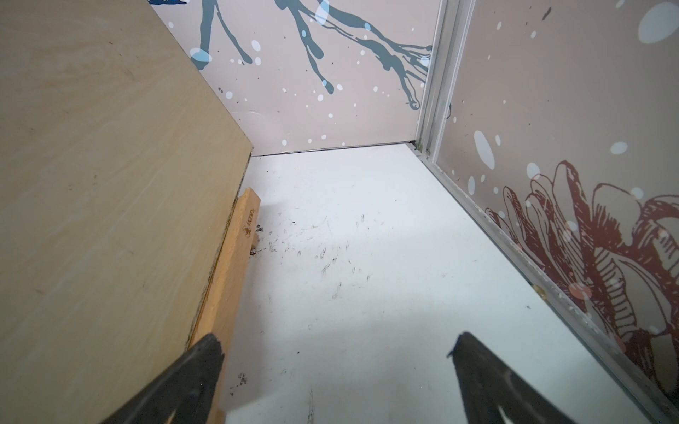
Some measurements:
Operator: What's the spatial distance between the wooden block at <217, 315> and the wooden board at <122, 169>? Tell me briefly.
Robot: ~0.103 metres
